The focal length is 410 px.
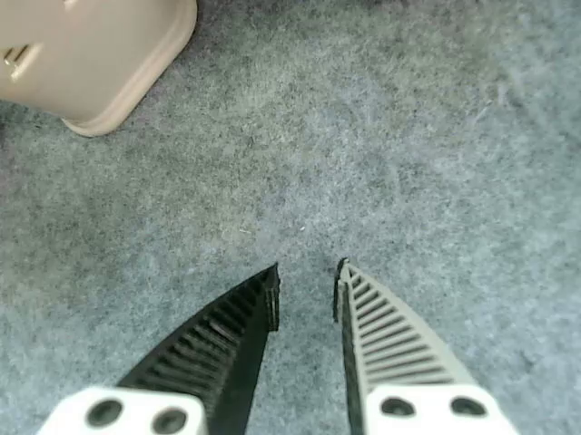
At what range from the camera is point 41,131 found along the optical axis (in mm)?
167

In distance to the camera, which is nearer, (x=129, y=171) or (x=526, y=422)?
(x=526, y=422)

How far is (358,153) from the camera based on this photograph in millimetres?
129

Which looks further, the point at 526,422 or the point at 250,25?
the point at 250,25

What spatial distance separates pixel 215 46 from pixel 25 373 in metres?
0.148

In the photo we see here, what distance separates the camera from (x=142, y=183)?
0.152 meters

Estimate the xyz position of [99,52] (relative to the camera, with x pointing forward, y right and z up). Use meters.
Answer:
(0.128, -0.059, 0.051)

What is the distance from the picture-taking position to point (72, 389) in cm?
15.7

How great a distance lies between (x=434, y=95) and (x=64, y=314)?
0.506ft

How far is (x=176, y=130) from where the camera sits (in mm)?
148

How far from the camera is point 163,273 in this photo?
14.7 centimetres

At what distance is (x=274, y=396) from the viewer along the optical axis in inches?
5.27

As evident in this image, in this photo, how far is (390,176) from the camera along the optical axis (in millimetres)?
126

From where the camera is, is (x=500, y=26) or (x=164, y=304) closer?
(x=500, y=26)

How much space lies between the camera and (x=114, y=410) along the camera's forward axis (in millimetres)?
76

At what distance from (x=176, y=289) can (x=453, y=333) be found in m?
0.092

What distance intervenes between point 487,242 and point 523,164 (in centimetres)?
2.4

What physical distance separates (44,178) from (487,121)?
16.3cm

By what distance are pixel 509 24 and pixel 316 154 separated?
66 mm

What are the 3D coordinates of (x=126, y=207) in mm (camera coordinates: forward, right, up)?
(153, -61, 4)

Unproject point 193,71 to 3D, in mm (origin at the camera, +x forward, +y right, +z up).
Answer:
(147, -34, 52)
